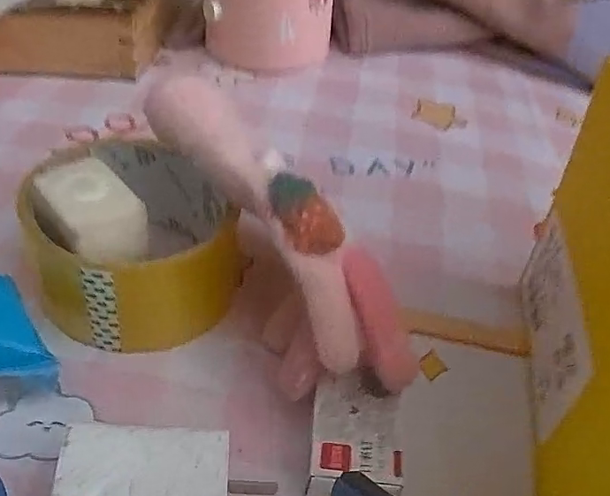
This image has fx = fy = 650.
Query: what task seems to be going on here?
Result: it looks like small items on a cluttered table are being handled or sorted, though the exact task isn't clear.
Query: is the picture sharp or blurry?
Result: a bit blurry and grainy
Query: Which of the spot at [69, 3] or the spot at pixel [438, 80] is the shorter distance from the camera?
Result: The spot at [69, 3]
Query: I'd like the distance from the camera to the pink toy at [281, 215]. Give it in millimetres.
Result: 206 mm
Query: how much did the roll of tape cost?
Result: can't tell from the photo
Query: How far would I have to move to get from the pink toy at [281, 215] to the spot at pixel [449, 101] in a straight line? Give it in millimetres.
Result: 260 mm
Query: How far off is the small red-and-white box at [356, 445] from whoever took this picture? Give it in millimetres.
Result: 204 mm
